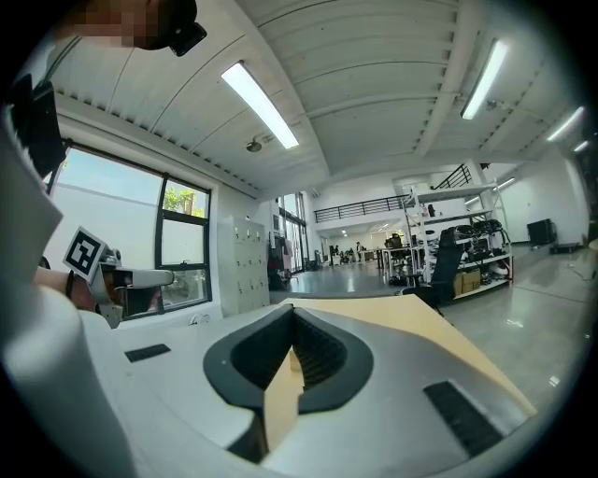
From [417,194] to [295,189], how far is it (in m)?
2.23

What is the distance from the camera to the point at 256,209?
3.29 metres

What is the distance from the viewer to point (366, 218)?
4076 mm

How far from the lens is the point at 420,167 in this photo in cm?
208.9

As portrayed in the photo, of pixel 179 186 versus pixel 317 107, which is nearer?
pixel 317 107

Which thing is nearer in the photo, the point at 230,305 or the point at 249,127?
the point at 249,127

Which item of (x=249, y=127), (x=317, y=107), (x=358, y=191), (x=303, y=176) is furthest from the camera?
(x=358, y=191)

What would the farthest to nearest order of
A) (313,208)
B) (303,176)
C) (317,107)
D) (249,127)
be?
1. (313,208)
2. (303,176)
3. (249,127)
4. (317,107)

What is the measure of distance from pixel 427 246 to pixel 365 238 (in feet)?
9.55

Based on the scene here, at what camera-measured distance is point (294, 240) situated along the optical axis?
4607 millimetres

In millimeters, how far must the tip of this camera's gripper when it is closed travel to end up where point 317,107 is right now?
2032

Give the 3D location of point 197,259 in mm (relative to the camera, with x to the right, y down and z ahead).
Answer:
(-1697, 342, 2103)

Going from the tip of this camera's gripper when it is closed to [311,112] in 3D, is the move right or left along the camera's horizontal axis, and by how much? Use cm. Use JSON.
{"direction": "right", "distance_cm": 16.2}

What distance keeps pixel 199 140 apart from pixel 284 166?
4.899 feet

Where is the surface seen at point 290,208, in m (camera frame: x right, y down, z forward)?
(-0.250, -1.013, 4.645)

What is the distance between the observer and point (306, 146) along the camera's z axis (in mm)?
1991

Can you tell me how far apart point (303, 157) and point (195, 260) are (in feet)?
8.38

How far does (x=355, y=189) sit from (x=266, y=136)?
3360 millimetres

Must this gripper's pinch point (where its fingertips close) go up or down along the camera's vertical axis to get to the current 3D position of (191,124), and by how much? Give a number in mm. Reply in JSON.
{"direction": "up", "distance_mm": 1482}

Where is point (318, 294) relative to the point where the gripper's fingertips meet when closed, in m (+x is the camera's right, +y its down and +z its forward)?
(0.408, 1.035, 2.535)

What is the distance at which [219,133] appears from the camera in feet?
4.92

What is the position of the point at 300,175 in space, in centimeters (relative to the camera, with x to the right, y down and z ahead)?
(5.9, -133.4, 284.0)

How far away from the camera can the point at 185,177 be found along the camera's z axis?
1879mm

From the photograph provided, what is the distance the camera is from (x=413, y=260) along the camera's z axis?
206.2 centimetres

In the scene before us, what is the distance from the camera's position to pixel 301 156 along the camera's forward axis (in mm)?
2235

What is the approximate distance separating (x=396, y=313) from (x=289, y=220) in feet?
13.64

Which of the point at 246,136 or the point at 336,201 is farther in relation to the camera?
the point at 336,201
